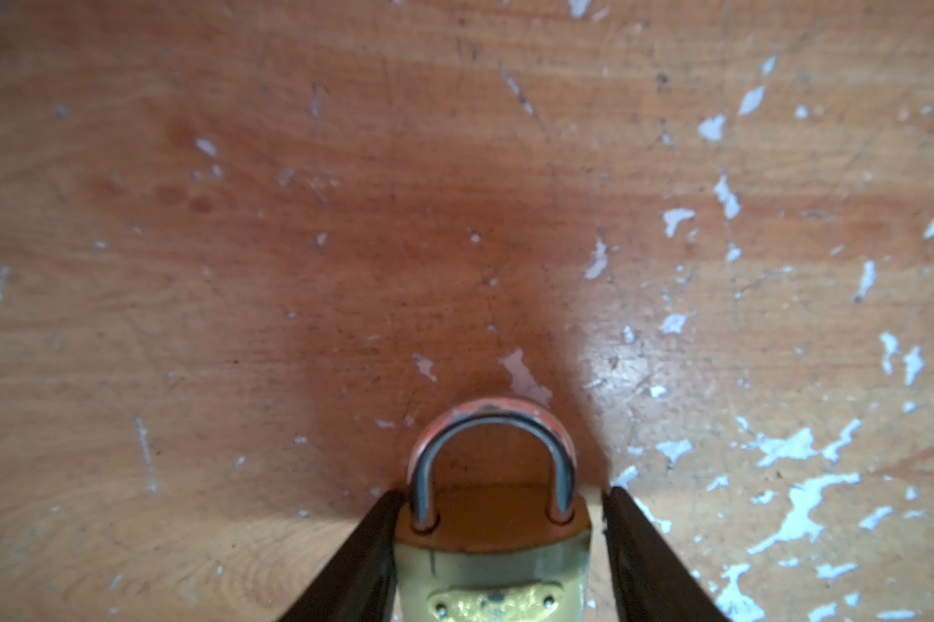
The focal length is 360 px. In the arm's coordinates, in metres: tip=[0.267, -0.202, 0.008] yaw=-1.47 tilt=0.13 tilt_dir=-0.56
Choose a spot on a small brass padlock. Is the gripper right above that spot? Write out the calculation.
Small brass padlock: at (490, 556)
Spot straight below the gripper: (498, 508)
Offset right in the picture ≈ -0.003 m
Offset up in the picture ≈ 0.003 m
Picture right, in the arm's axes = (cos(yaw), sin(yaw)) = (cos(-1.47), sin(-1.47)) = (0.101, -0.995)
Picture up, in the arm's axes = (-sin(yaw), cos(yaw)) = (0.995, 0.101)
Move = offset right · picture right + offset up · picture up = -0.003 · (0.101, -0.995) + 0.003 · (0.995, 0.101) = (0.003, 0.003) m
New position = tip + move = (0.267, -0.202) + (0.003, 0.003) = (0.270, -0.199) m
Distance to move = √(0.003² + 0.003²) = 0.004 m
Lined up (within 0.02 m)? 0.004 < 0.02, so yes
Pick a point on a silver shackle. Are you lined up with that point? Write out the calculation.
Silver shackle: at (505, 411)
Spot straight below the gripper: (498, 508)
Offset right in the picture ≈ 0.002 m
Offset up in the picture ≈ 0.029 m
Picture right, in the arm's axes = (cos(yaw), sin(yaw)) = (cos(-1.47), sin(-1.47)) = (0.101, -0.995)
Picture up, in the arm's axes = (-sin(yaw), cos(yaw)) = (0.995, 0.101)
Move = offset right · picture right + offset up · picture up = 0.002 · (0.101, -0.995) + 0.029 · (0.995, 0.101) = (0.029, 0.001) m
New position = tip + move = (0.267, -0.202) + (0.029, 0.001) = (0.296, -0.201) m
Distance to move = √(0.029² + 0.001²) = 0.029 m
Lined up (within 0.02 m)? 0.029 ≥ 0.02, so no
